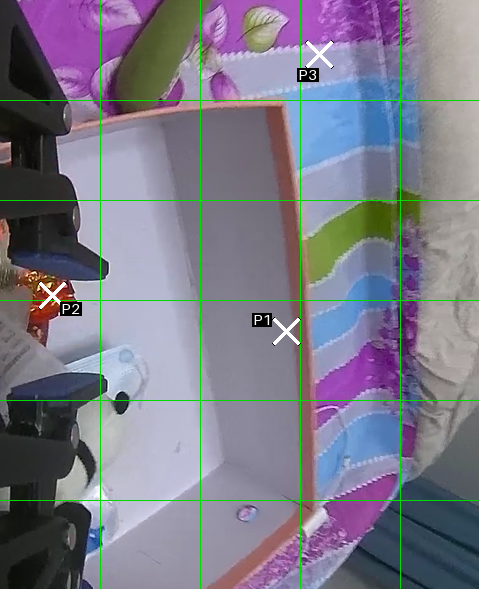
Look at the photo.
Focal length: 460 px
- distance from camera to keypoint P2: 259 millimetres.
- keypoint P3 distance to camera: 406 millimetres.
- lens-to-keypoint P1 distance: 312 millimetres.
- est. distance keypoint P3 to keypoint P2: 340 millimetres.
